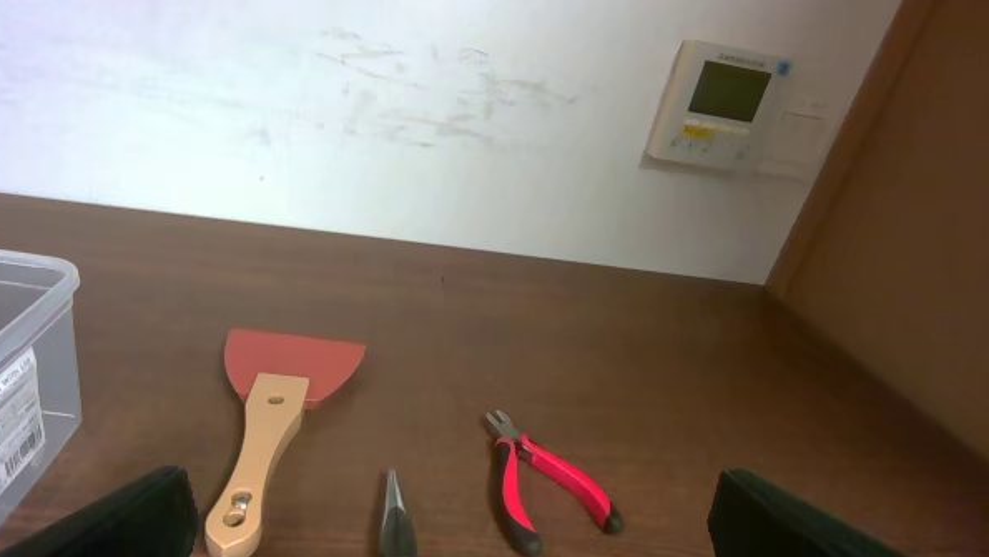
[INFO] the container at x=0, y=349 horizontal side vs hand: Left.
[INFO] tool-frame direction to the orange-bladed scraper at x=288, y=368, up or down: Down.
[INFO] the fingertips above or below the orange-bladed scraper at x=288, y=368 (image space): Below.
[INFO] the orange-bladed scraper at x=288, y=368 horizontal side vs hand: Left.
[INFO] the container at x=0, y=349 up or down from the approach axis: Down.
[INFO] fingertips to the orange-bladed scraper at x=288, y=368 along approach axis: 24.7 centimetres.
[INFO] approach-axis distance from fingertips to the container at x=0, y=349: 11.9 centimetres.
